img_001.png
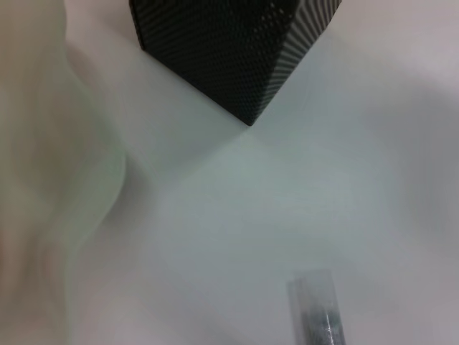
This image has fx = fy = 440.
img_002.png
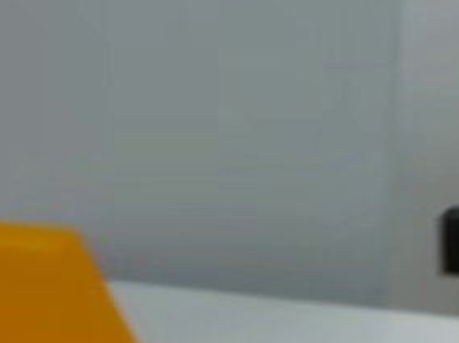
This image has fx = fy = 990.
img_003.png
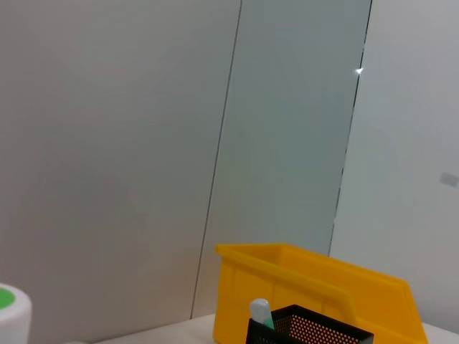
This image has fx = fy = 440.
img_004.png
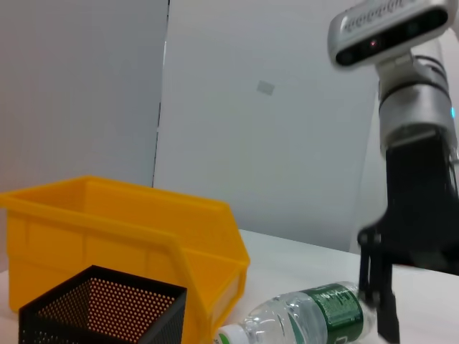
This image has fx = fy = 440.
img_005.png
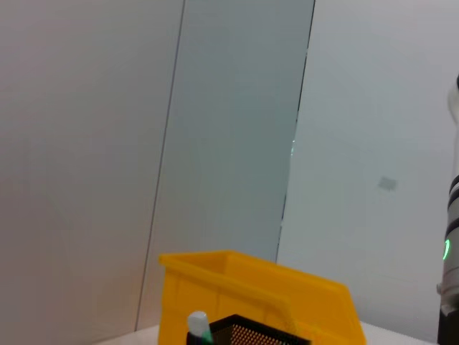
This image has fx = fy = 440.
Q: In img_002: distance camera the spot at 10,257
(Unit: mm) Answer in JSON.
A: {"answer_mm": 429}
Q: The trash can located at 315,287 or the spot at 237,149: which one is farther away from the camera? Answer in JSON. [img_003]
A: {"answer": "spot at 237,149"}
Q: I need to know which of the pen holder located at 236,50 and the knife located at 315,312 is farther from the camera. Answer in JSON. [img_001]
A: {"answer": "knife"}
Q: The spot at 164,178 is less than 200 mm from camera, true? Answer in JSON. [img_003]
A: {"answer": false}
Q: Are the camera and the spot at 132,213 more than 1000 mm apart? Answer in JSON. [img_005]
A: {"answer": false}
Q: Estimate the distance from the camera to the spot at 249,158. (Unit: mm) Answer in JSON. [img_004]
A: {"answer_mm": 846}
